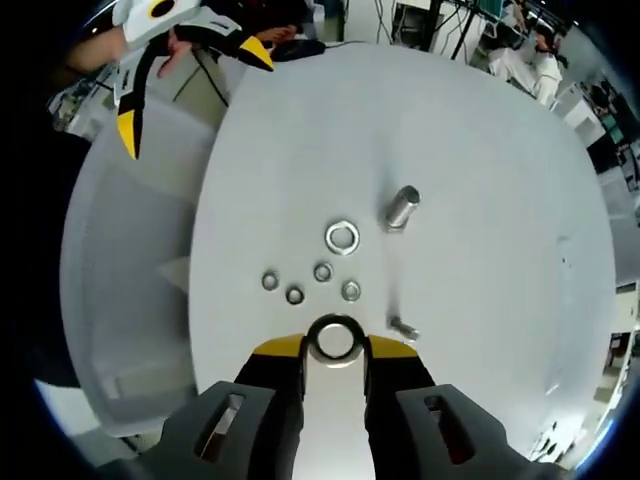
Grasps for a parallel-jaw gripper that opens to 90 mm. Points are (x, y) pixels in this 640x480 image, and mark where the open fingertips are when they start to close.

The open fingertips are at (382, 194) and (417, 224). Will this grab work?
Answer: Yes

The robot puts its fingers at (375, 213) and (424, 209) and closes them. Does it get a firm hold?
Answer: Yes

